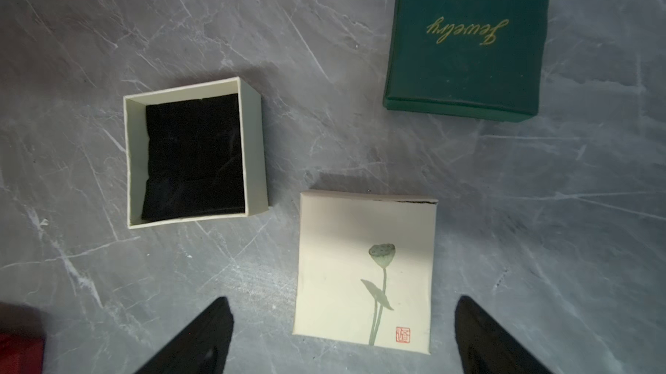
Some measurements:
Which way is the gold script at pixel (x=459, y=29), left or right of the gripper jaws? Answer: right
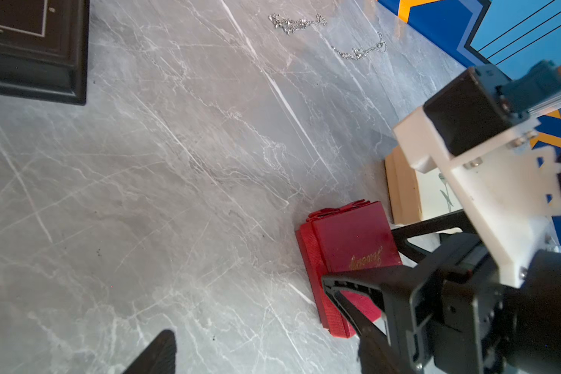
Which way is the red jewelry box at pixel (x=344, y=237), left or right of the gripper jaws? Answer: right
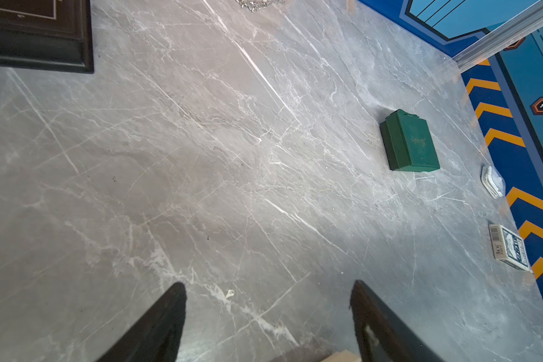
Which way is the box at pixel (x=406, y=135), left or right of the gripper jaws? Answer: right
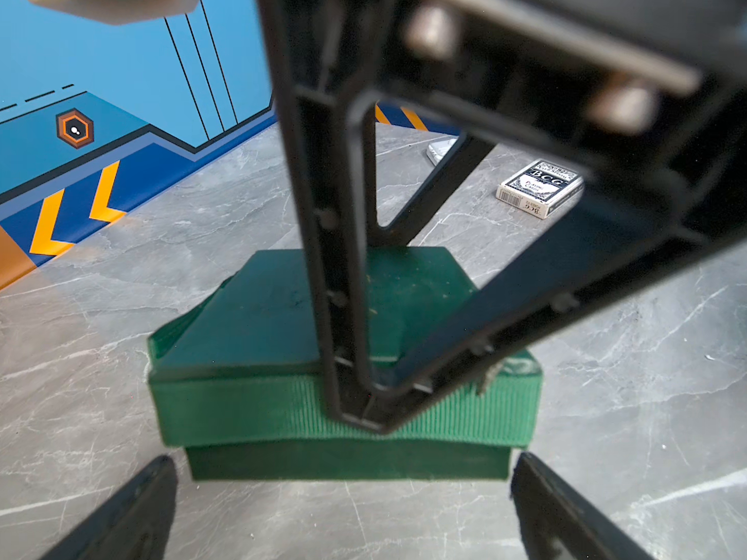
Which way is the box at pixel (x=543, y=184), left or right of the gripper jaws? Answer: right
